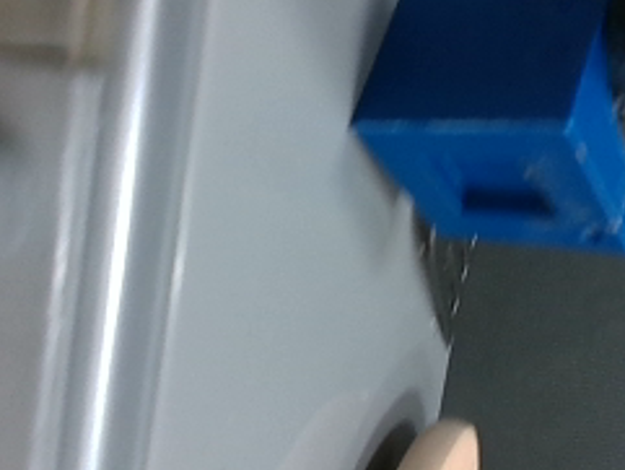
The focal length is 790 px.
**Point (x=613, y=401) — depth? Answer in a sentence.**
The camera's distance to point (x=613, y=401) comes out to 38.3 centimeters.

**If I drew a straight line from point (x=460, y=188) to point (x=169, y=193), how long would it be? Answer in a sentence.**
Taking depth into account, point (x=460, y=188) and point (x=169, y=193) are 7.1 centimeters apart.

**Give me the direct distance from point (x=47, y=354) to point (x=499, y=442). Answer in a sentence.**
Between point (x=47, y=354) and point (x=499, y=442), the distance is 35.4 centimeters.

**Can you tell how far point (x=47, y=354) is from the camera? Answer in a sentence.**
In this image, the depth of point (x=47, y=354) is roughly 9.4 centimeters.

**Give the 3D distance separating point (x=613, y=401) and point (x=47, y=120). Answer in a sentence.**
The direct distance between point (x=613, y=401) and point (x=47, y=120) works out to 35.3 centimeters.

